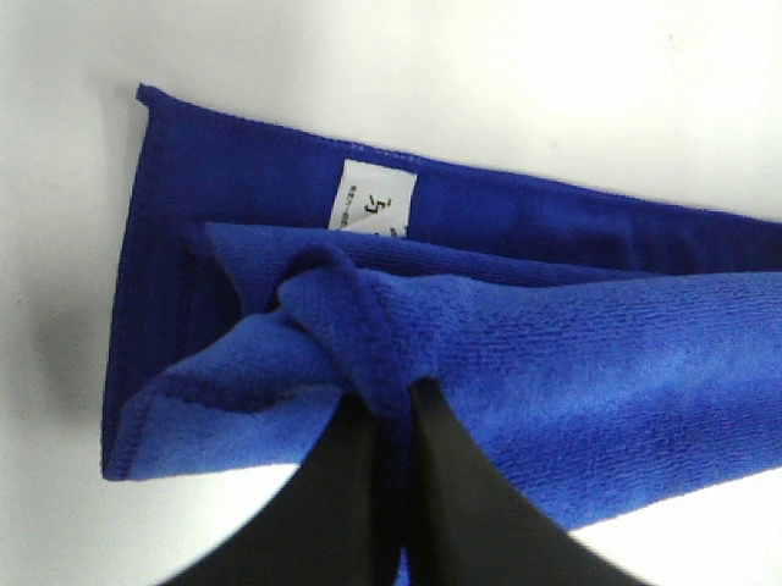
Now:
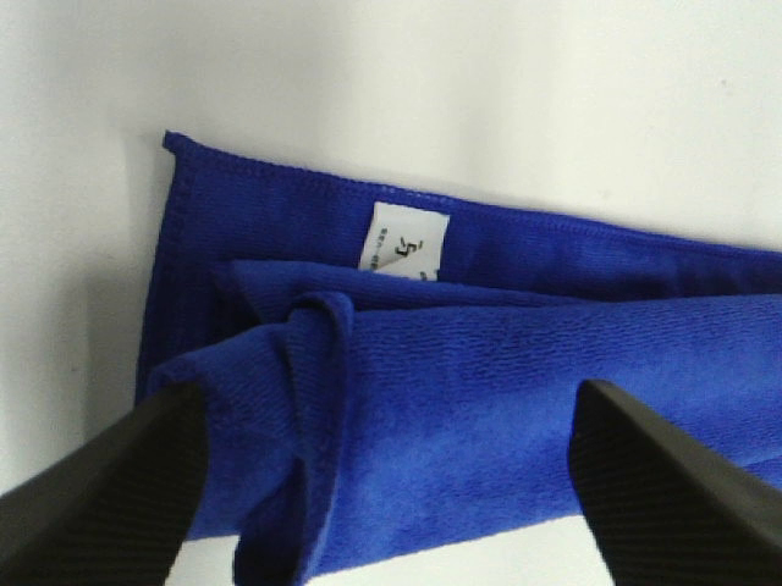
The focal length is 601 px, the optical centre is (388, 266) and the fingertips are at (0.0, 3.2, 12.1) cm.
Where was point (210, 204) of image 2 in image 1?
[183, 158]
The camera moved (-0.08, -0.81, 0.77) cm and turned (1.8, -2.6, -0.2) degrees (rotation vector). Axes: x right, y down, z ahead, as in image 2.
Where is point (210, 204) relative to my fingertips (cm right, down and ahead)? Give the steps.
Same point in image 1: (183, 158)
Lens distortion: small
Corrected for the turn = (183, 158) rotated by (-1.8, 2.6, 0.2) degrees = (214, 178)
Parallax in y = 178 - 204 = -26 px
Pixels from centre = 178 - 266 = -88 px
Depth = (focal length × move down - pixels from centre × move ahead) / parallax = (601 × (-0.81) - (-88) × 0.77) / (-26) = (-486.81 - (-67.76)) / (-26) = -419.05 / (-26) = 16.1 cm
Right of the camera = (x - centre x) × depth / focal length = (210 - 388) × 16.1 / 601 = -4.8 cm
Down from the camera = (y - centre y) × depth / focal length = (204 - 266) × 16.1 / 601 = -1.7 cm
From the fingertips = (right, down, depth) - fingertips = (-4.8, -1.7, 16.1) - (0.0, 3.2, 12.1) = (-4.8, -4.9, 4.0) cm
Between the fingers? no
